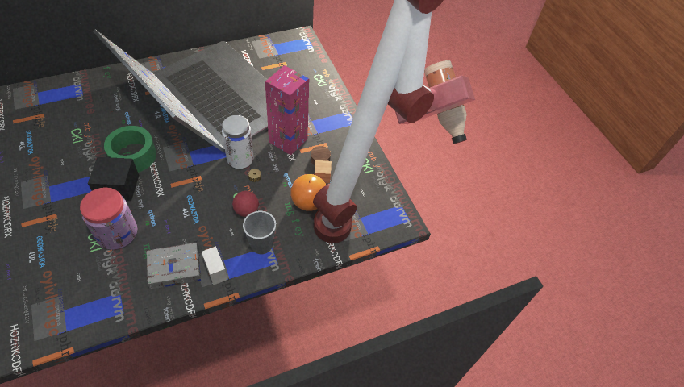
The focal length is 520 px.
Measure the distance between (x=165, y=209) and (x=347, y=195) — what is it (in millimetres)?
419

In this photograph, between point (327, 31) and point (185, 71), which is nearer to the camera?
point (185, 71)

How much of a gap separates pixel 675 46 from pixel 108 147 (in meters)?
1.929

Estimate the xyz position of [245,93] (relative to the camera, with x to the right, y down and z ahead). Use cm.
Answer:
(-25.1, -26.2, 136.7)

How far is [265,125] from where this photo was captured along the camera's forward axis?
1307mm

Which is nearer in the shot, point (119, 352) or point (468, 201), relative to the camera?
point (119, 352)

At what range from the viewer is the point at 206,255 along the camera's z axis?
3.435 ft

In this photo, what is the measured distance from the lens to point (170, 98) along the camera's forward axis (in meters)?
1.223

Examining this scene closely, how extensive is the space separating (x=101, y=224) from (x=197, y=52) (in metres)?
0.623

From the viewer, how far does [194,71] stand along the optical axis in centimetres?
139.9

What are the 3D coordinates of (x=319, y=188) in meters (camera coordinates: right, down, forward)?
(-0.048, -0.011, 1.136)

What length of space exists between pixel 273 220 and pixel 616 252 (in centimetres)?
150.1

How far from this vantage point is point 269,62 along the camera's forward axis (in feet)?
4.786

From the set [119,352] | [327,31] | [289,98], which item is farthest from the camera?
[327,31]

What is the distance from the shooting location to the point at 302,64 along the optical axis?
146.3 cm

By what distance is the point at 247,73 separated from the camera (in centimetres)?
140.9

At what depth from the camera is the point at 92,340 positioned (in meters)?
0.982
